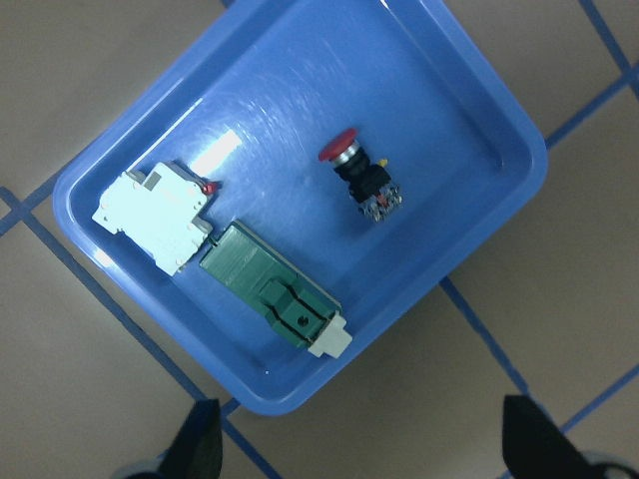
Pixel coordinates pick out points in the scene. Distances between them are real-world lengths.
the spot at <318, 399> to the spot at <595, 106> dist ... 325 mm.
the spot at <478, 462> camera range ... 418 mm.
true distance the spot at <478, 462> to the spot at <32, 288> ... 402 mm.
